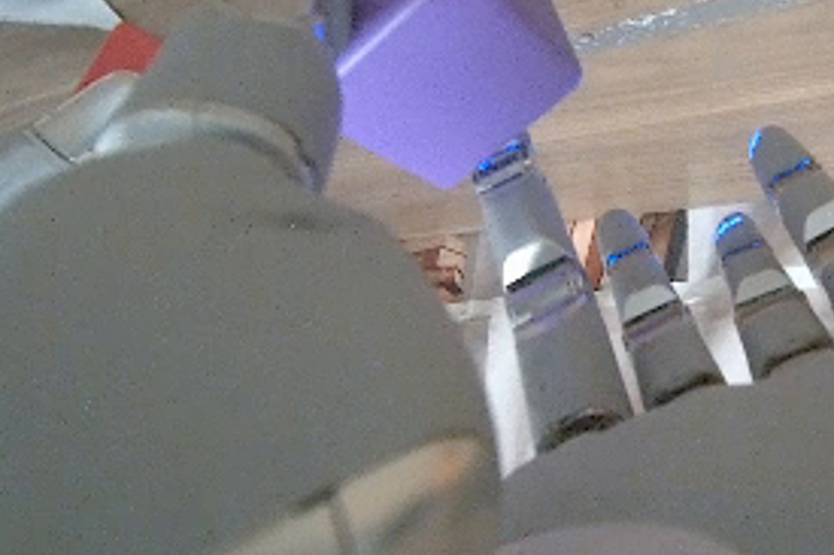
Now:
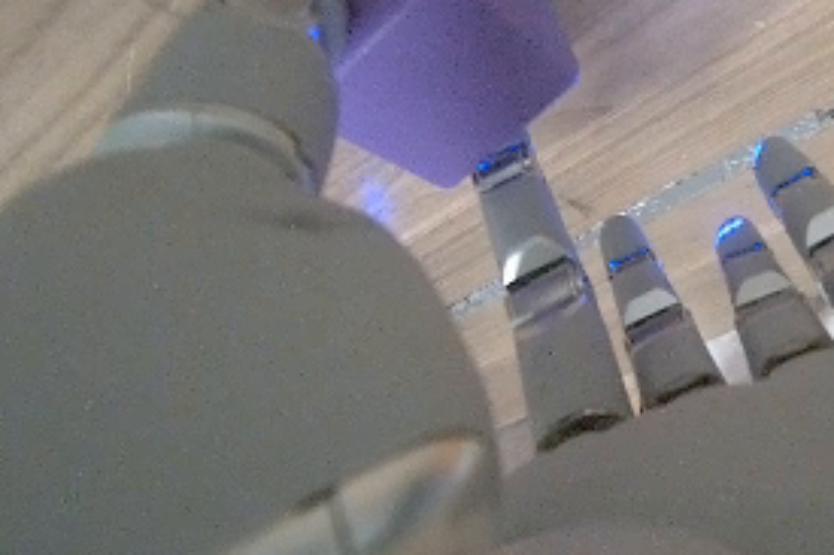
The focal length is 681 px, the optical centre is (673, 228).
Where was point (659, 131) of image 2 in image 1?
out of view
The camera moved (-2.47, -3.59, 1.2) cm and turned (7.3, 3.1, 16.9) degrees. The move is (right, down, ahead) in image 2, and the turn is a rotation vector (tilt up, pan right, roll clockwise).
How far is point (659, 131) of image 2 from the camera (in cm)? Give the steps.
Same point in image 1: out of view, so can't triangulate
Estimated depth ≈ 26.5 cm
